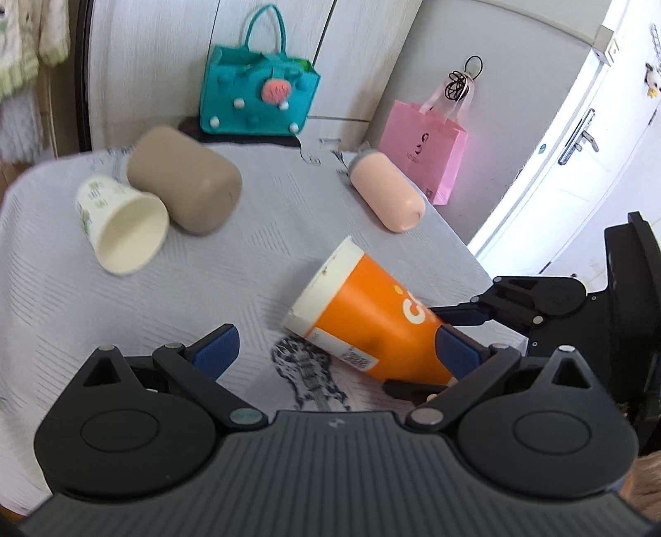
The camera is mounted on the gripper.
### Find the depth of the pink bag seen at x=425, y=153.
88.0 centimetres

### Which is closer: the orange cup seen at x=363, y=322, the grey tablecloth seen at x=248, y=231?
The orange cup

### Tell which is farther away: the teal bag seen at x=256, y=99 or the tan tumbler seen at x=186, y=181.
The teal bag

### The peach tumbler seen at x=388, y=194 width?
5.9 centimetres

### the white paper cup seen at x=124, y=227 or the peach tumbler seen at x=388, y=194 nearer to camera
The white paper cup

